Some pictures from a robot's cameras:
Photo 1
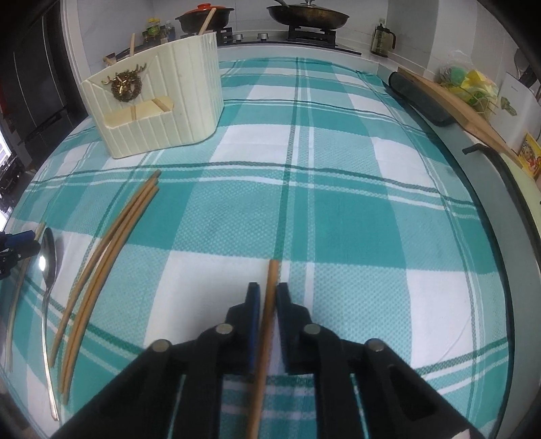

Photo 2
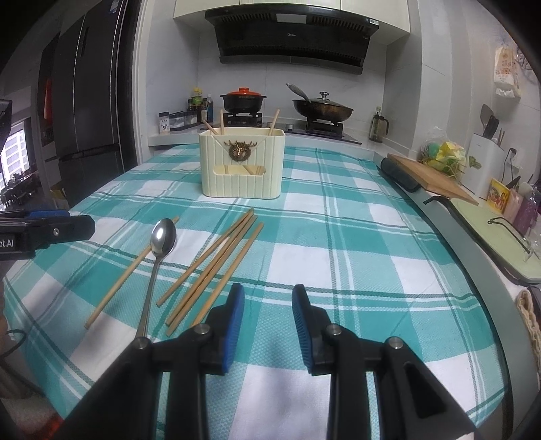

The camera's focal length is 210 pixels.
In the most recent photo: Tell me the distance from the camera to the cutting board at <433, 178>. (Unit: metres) 0.419 m
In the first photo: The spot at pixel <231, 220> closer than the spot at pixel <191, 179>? yep
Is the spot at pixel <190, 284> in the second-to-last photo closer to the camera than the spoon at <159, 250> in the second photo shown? yep
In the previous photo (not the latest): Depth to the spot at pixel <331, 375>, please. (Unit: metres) 0.054 m
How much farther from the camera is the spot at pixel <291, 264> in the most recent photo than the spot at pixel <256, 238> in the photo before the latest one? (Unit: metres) 0.110 m
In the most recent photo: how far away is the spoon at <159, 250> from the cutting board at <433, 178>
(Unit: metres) 0.646 m
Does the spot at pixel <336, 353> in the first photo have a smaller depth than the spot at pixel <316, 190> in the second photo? yep
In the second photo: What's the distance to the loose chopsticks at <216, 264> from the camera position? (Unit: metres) 0.242 m
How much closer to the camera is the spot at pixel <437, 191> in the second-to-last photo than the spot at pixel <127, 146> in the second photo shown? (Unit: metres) 0.592 m
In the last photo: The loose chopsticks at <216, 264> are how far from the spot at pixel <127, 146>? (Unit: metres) 0.926 m
